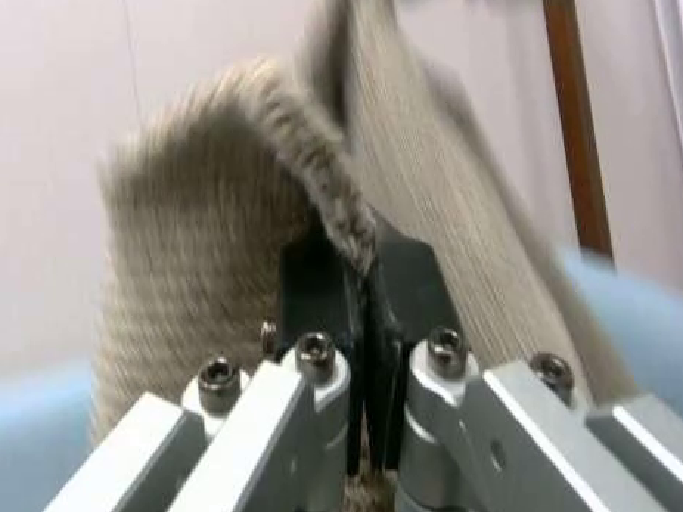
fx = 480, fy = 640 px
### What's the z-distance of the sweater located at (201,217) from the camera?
The scene depth at the sweater located at (201,217) is 121 mm.

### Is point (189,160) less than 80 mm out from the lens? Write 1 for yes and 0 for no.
0

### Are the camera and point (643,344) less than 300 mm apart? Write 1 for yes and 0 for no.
0

